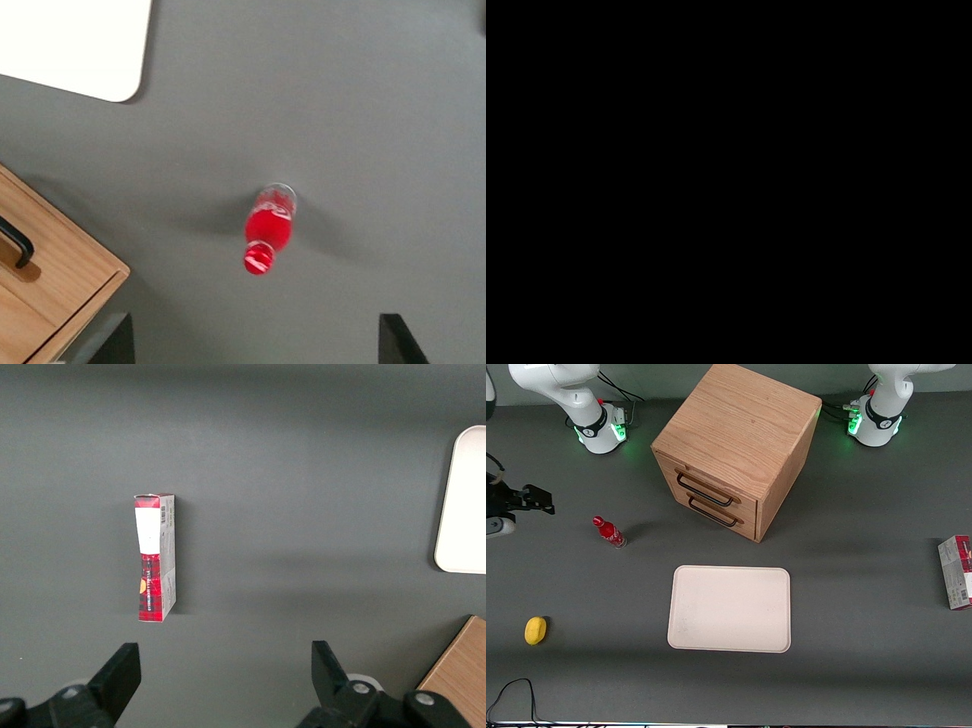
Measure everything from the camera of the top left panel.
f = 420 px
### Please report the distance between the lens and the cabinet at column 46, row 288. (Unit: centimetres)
52.0 cm

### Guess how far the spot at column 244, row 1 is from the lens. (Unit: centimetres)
52.0 cm

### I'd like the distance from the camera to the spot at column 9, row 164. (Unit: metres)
0.634 m

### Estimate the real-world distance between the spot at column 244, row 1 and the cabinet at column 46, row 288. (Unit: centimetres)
42.6 cm

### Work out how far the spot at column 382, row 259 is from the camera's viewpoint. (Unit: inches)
23.1 in

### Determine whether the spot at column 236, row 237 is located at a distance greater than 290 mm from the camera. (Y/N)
Y

